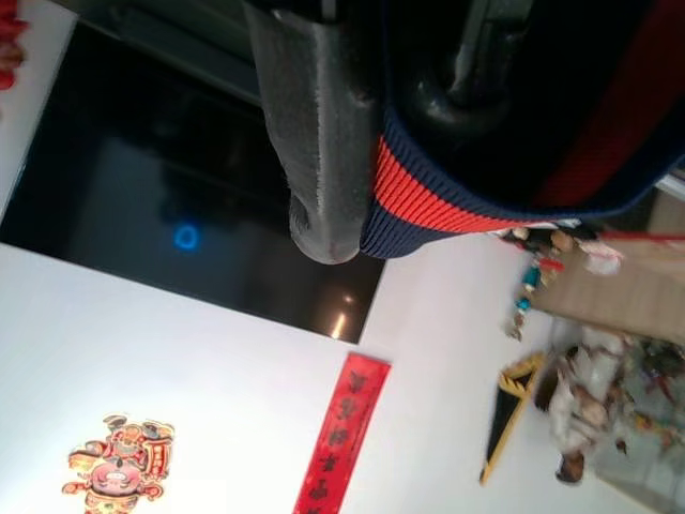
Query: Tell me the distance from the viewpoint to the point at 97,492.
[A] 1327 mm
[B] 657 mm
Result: [A] 1327 mm
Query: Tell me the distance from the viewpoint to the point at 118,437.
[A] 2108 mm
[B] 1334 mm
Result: [B] 1334 mm
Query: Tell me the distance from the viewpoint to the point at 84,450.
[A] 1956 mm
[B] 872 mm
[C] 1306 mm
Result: [C] 1306 mm
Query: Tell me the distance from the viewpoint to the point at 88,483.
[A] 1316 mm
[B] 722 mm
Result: [A] 1316 mm
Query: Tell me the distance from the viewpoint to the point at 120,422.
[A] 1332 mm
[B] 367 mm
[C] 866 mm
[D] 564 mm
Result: [A] 1332 mm
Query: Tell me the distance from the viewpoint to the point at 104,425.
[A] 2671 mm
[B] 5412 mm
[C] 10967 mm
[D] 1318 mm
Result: [D] 1318 mm
